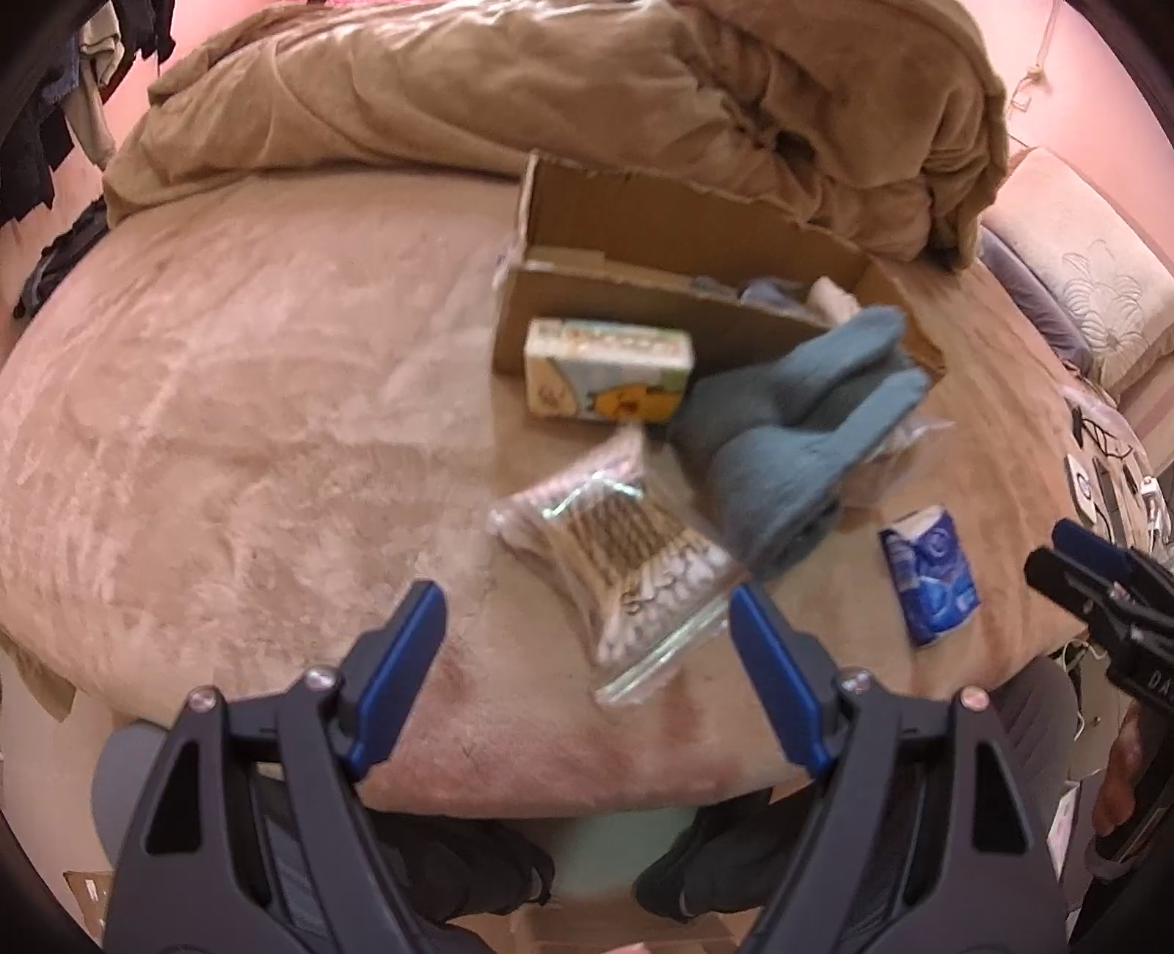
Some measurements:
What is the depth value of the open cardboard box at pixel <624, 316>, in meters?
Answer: Around 0.176 meters.
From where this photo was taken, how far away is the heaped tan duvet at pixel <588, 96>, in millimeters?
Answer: 285 millimeters from the camera.
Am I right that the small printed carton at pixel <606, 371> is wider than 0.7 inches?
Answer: yes
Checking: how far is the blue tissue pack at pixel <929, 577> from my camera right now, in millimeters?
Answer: The depth is 185 millimeters.
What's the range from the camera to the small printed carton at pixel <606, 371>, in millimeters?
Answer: Looks like 168 millimeters.
